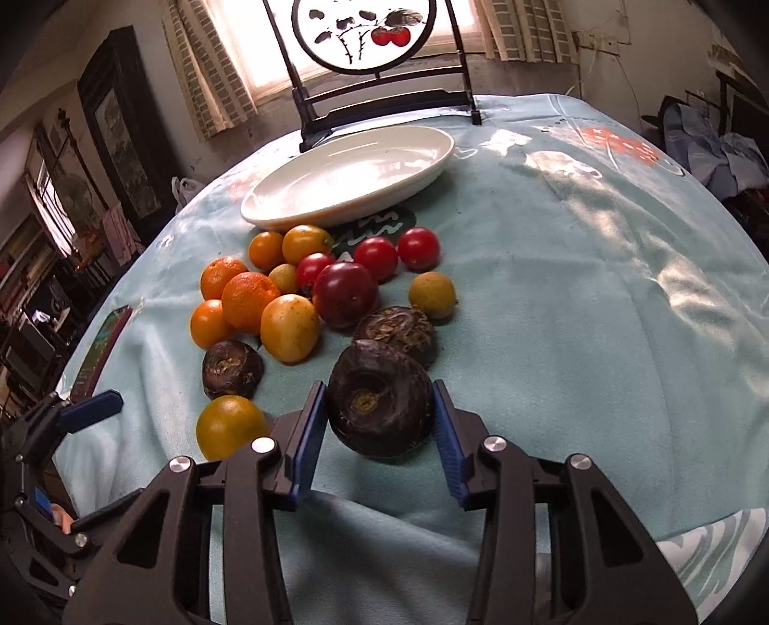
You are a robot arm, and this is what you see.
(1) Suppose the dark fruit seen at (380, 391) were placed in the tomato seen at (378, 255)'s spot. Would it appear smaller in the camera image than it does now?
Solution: Yes
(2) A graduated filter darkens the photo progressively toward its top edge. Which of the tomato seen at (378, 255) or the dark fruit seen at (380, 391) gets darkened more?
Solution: The tomato
